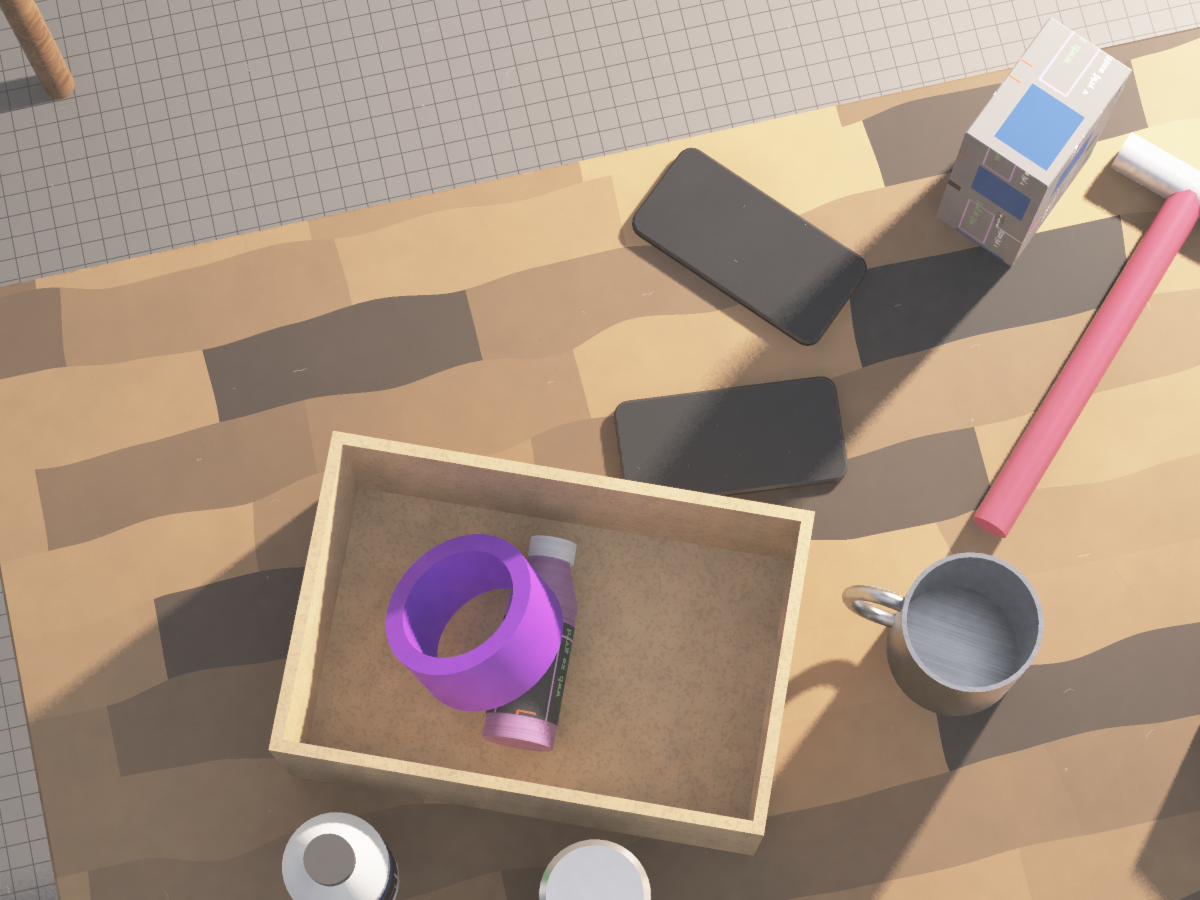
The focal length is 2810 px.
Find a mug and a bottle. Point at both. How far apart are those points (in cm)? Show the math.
Mug: pixel (957, 631), depth: about 181.7 cm
Bottle: pixel (339, 861), depth: about 165.4 cm
Difference in the image plane: about 40.4 cm
Depth difference = 181.7 - 165.4 = 16.3 cm
Total distance = sqrt(difference in the image plane^2 + depth difference^2) = sqrt(40.4^2 + 16.3^2) = 43.6 cm
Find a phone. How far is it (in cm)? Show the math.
Location: (735, 438)
Edge pixels: (619, 455), (841, 427)
Apparent span = sqrt((841 - 619)^2 + (455 - 427)^2) = 224 px
Actual span: about 14.6 cm
Distance = focal length * actual span / apparent span = 2810 * 14.6 / 224 = 183.2 cm
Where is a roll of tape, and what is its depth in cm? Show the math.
Location: (445, 594)
Edge pixels: (418, 560), (530, 686)
Apparent span = sqrt((530 - 418)^2 + (686 - 560)^2) = 169 px
Actual span: about 10.9 cm
Distance = focal length * actual span / apparent span = 2810 * 10.9 / 169 = 181.2 cm
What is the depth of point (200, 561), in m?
1.834
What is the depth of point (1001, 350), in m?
1.867
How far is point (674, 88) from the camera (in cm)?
255.2
